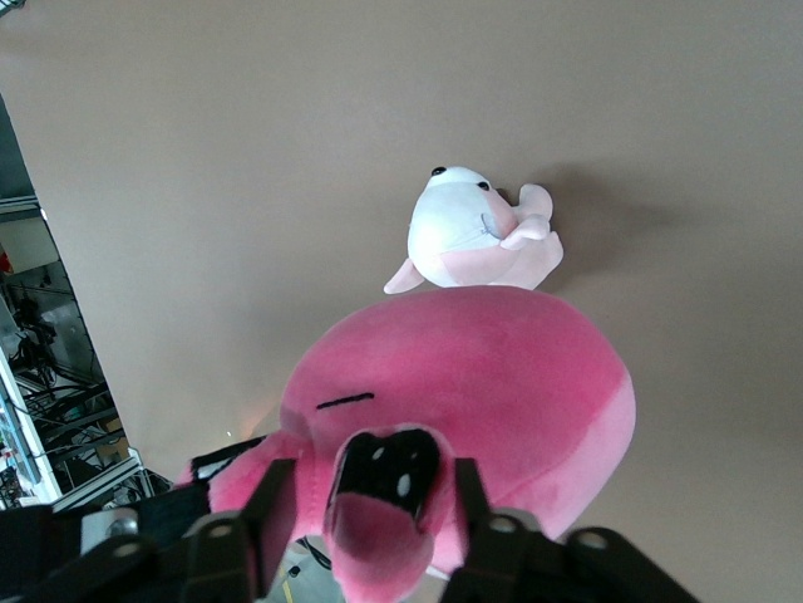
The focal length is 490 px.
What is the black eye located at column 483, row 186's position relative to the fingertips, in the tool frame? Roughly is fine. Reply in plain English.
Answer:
About 84 millimetres right, 132 millimetres up and 285 millimetres forward.
